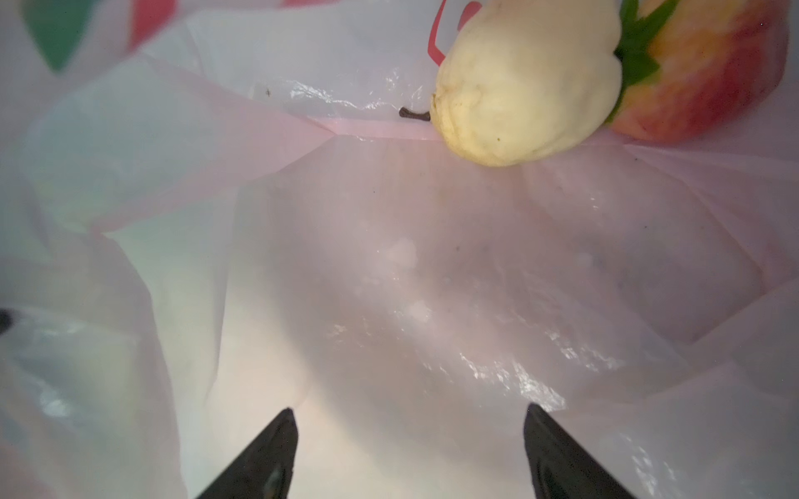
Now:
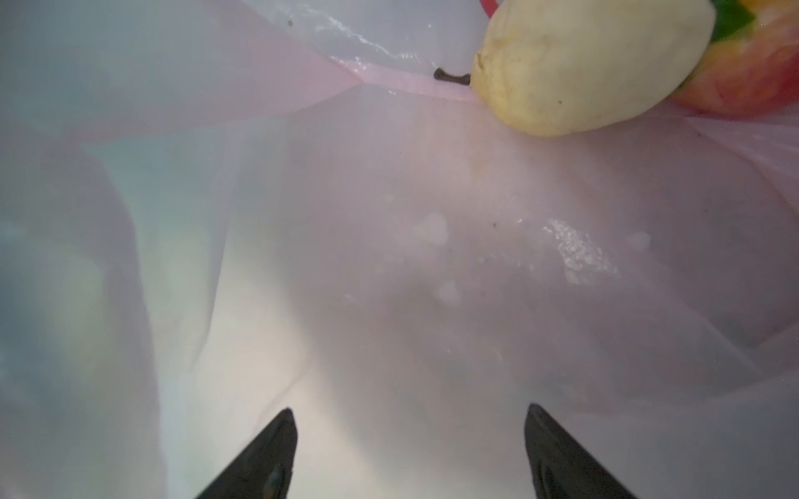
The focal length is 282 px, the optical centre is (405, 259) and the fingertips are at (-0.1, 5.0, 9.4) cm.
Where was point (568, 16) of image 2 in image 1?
[493, 71]
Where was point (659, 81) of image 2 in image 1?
[583, 120]
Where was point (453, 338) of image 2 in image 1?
[427, 351]
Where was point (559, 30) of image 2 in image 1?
[488, 82]
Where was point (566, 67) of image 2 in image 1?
[498, 110]
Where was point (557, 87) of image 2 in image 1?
[493, 127]
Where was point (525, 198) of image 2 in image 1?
[484, 223]
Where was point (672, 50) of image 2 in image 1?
[587, 95]
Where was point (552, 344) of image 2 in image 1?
[515, 352]
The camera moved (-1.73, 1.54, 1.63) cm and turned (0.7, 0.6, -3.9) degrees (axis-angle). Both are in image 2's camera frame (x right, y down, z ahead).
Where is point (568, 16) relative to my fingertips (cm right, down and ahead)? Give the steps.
Match in image 1: (493, 71)
Lens distortion: small
With the camera's turn undone = (493, 71) rotated by (-0.7, -0.6, 3.9) degrees = (501, 83)
Parallax in x = 501 - 568 = -67 px
Pixels from centre = 501 - 405 = 96 px
Depth = (focal length · move right - pixels from centre · move ahead) / parallax = (282 · (-1.73) - 96 · 1.63) / (-67) = (-487.86 - 156.48) / (-67) = -644.34 / (-67) = 9.6 cm
Right of the camera ≈ 5.5 cm
Down from the camera ≈ -7.8 cm
Offset = (right, down, depth) - fingertips = (5.5, -7.8, 9.6) - (-0.1, 5.0, 9.4) = (5.6, -12.8, 0.2) cm
Between the fingers? no
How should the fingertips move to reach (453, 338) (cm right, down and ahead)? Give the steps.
Match in image 1: (427, 351)
Lens distortion: small
With the camera's turn undone = (427, 351) rotated by (-0.7, -0.6, 3.9) degrees = (418, 356)
Parallax in x = 418 - 453 = -35 px
Pixels from centre = 418 - 405 = 13 px
Depth = (focal length · move right - pixels from centre · move ahead) / parallax = (282 · (-1.73) - 13 · 1.63) / (-35) = (-487.86 - 21.19) / (-35) = -509.05 / (-35) = 14.5 cm
Right of the camera ≈ 2.4 cm
Down from the camera ≈ 3.8 cm
Offset = (right, down, depth) - fingertips = (2.4, 3.8, 14.5) - (-0.1, 5.0, 9.4) = (2.5, -1.2, 5.1) cm
Between the fingers? no
